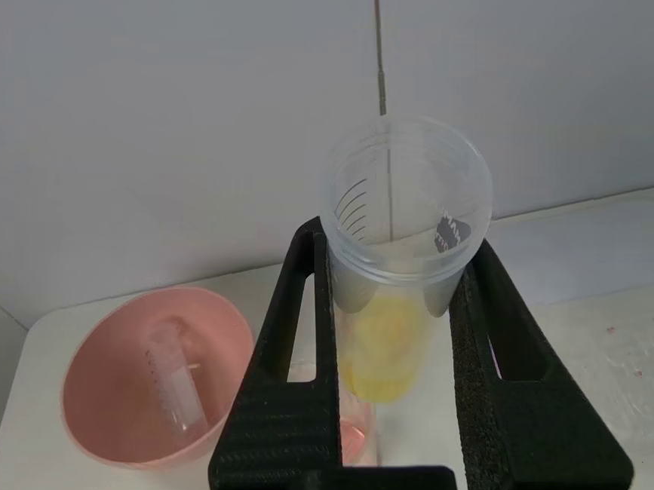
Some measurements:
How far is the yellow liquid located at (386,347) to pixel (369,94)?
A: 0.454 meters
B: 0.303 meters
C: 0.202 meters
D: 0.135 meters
B
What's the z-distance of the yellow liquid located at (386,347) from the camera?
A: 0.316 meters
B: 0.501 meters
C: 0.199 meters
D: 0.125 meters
D
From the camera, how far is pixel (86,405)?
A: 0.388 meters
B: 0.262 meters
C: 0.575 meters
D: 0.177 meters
A
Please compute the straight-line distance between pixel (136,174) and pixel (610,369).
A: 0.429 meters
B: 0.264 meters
A
